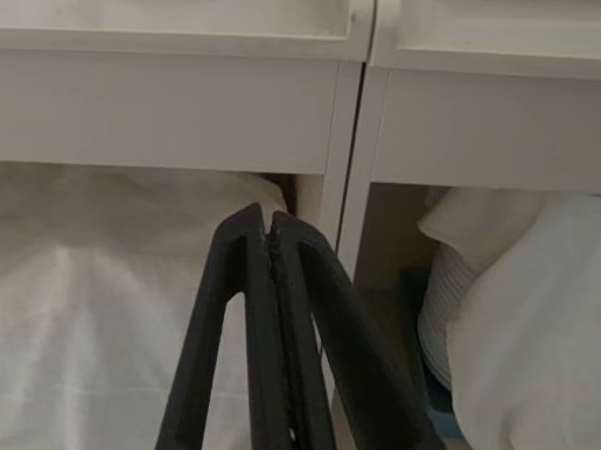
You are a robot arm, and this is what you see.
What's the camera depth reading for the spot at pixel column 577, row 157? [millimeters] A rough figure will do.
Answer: 554
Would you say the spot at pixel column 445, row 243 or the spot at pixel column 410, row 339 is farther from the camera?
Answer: spot at pixel column 410, row 339
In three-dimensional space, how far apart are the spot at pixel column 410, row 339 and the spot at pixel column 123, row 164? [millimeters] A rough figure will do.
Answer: 504
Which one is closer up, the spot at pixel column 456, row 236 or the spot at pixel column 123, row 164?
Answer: spot at pixel column 123, row 164
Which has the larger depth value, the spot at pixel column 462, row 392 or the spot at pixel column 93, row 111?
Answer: spot at pixel column 462, row 392
